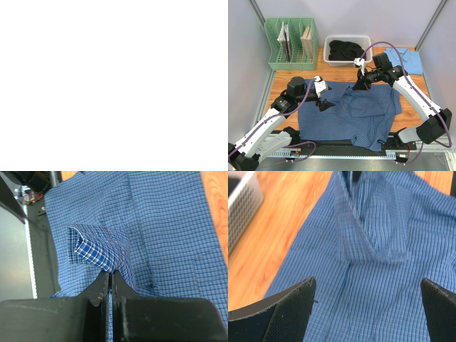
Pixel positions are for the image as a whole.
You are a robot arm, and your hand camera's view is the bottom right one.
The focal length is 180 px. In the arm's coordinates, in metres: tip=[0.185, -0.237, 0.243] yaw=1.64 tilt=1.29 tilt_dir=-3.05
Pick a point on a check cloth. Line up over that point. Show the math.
Check cloth: pixel (371, 282)
Going straight down, the gripper lands at: (376, 316)
Offset right in the image ≈ -0.010 m
Offset up in the image ≈ 0.070 m
Image right, in the arm's axes = (cos(yaw), sin(yaw)) = (cos(1.64), sin(1.64)) = (-0.069, 0.998)
Image up, in the arm's axes = (-sin(yaw), cos(yaw)) = (-0.998, -0.069)
Move = offset right × image right + offset up × image up = -0.010 × (-0.069, 0.998) + 0.070 × (-0.998, -0.069) = (-0.069, -0.015) m
Goal = tip + move = (0.185, -0.237) + (-0.069, -0.015) = (0.116, -0.252) m
Distance to move = √((-0.069)² + (-0.015)²) = 0.071 m
Lined up before moving (within 0.02 m)? 0.071 ≥ 0.02, so no
